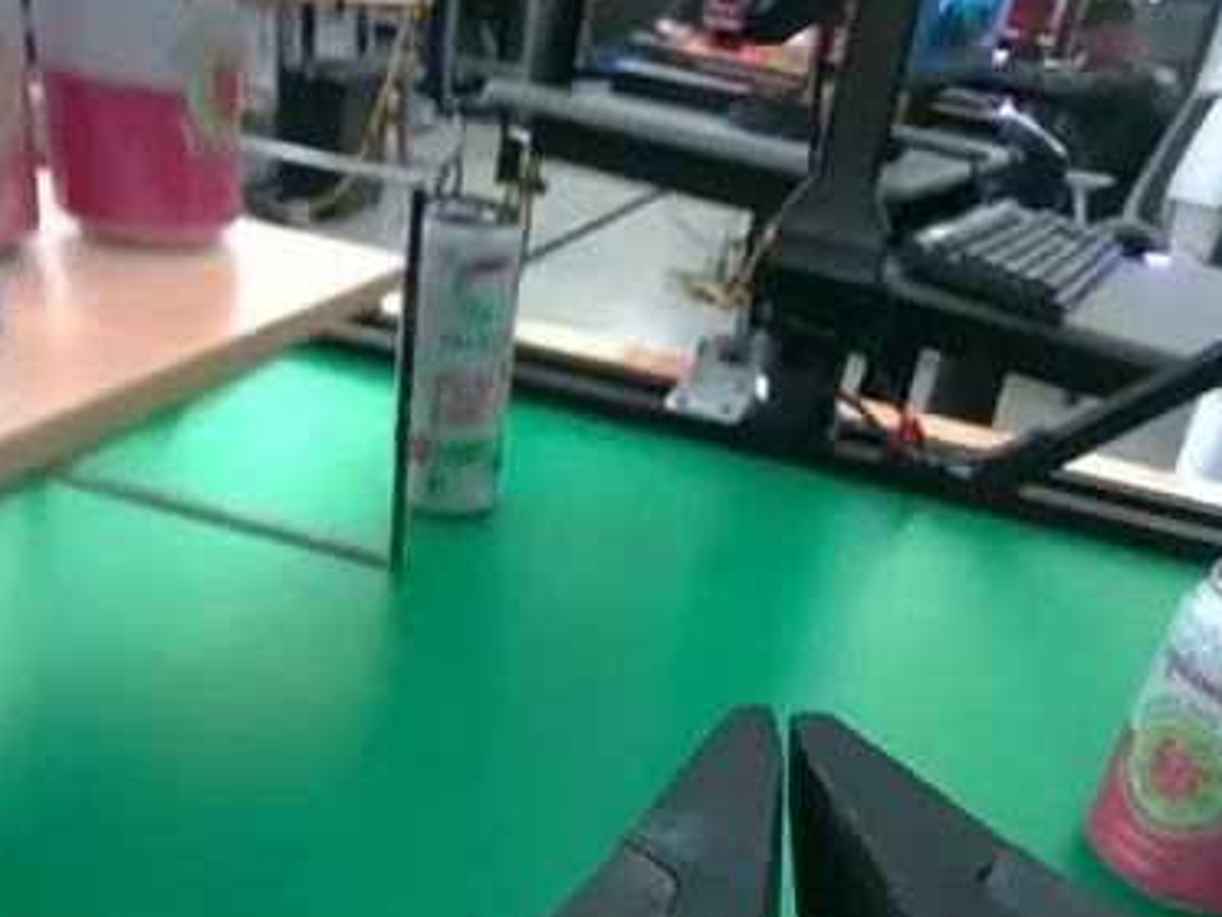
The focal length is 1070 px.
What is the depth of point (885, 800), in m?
0.08
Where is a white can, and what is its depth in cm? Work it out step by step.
Pixel: (468, 231)
Opposite edges: (450, 509), (475, 198)
Size in pixels = √((475 - 450)² + (509 - 198)²) = 312 px
Actual size ≈ 15.5 cm
Distance from the camera = focal length · actual size / size in pixels = 1070 · 15.5 / 312 = 53.2 cm
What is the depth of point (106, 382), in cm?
28.7
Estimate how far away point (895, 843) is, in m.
0.07
